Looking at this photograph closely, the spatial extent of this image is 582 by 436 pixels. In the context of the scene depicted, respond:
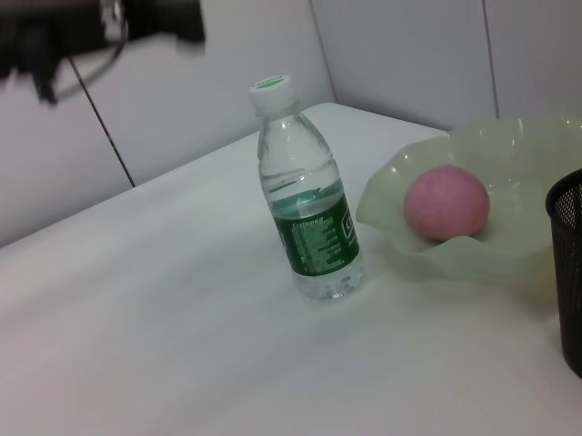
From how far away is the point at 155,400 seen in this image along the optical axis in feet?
1.336

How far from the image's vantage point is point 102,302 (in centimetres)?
55.5

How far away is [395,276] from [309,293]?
0.233ft

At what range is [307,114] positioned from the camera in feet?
2.862

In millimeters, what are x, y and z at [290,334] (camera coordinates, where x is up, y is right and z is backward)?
(-89, -5, -424)

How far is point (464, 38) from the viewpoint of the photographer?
22.21 inches

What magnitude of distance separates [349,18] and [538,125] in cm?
36.9

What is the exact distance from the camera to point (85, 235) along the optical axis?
71.5cm

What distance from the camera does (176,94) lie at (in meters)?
0.815

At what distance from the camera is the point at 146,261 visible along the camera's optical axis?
60.1 cm

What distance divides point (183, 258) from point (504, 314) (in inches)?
13.15

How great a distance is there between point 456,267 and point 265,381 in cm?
15.6

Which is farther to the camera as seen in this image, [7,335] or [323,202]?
[7,335]

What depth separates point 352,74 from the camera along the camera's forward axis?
0.829 meters

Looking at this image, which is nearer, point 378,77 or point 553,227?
point 553,227

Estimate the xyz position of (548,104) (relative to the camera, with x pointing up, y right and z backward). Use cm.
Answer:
(10.4, 22.7, -50.1)

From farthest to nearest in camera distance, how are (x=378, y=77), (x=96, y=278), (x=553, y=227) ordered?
(x=378, y=77), (x=96, y=278), (x=553, y=227)

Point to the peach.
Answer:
(446,201)
